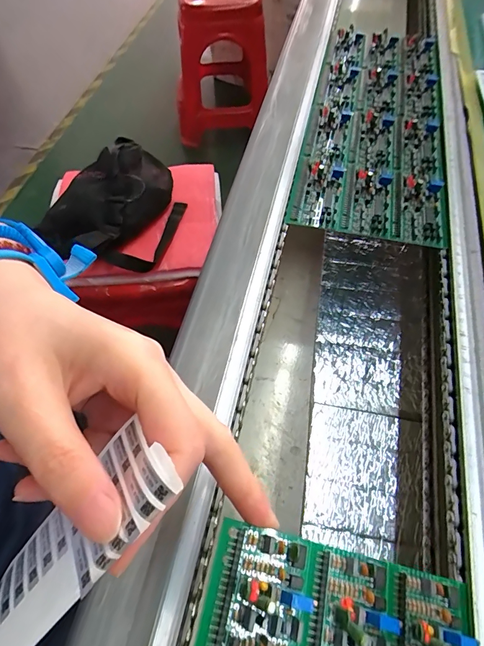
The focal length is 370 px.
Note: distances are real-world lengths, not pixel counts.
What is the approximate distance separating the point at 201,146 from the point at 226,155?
0.13 meters

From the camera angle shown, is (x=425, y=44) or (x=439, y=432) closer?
(x=439, y=432)

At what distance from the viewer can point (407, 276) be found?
39.0 cm

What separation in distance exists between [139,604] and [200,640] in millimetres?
41

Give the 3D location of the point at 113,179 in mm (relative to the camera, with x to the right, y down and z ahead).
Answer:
(-210, -233, 602)

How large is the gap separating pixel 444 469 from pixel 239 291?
0.537ft

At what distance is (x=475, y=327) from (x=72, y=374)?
23.8 cm

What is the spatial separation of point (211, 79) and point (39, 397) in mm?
2205

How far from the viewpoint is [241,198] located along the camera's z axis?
0.30 meters

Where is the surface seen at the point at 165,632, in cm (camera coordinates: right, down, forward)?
(-3.5, 14.1, 16.9)

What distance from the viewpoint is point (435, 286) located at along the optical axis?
0.916ft

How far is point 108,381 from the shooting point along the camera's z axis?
0.427ft

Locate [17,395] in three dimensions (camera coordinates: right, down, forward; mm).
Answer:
(-72, 23, 119)

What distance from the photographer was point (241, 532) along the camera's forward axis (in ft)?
0.51

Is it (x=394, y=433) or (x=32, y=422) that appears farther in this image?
(x=394, y=433)

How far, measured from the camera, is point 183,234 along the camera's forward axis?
2.146 ft

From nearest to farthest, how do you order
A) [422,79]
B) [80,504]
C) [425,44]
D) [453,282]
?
1. [80,504]
2. [453,282]
3. [422,79]
4. [425,44]

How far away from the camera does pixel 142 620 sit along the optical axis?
0.17m

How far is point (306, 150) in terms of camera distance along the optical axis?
13.76 inches

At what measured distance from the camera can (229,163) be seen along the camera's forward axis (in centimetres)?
143.4

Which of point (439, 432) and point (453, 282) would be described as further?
point (453, 282)

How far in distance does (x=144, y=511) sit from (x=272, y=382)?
23.8cm

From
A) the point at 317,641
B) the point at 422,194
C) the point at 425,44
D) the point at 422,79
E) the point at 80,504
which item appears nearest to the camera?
the point at 80,504
